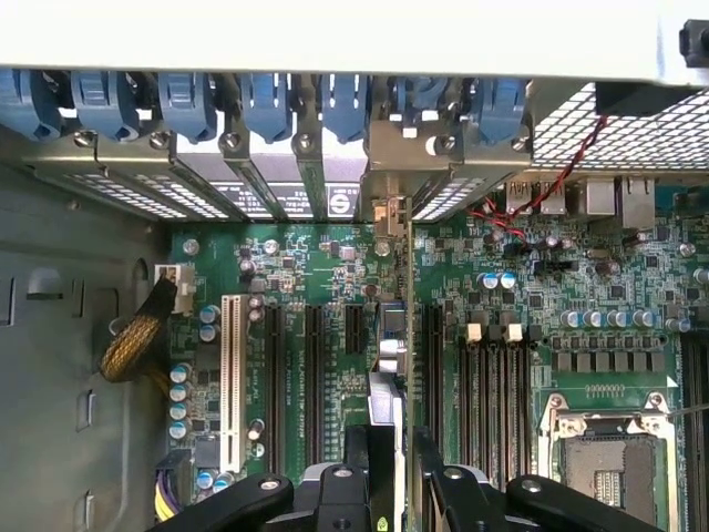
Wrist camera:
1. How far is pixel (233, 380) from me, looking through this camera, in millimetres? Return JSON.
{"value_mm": 216}
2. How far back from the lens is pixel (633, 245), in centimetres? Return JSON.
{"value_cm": 23.6}
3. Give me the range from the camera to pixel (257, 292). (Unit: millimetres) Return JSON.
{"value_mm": 229}
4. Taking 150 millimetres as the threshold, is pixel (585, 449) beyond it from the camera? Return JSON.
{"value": true}
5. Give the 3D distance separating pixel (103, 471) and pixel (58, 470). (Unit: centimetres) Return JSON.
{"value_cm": 3.1}
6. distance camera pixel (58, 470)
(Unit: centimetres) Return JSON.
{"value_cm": 14.6}
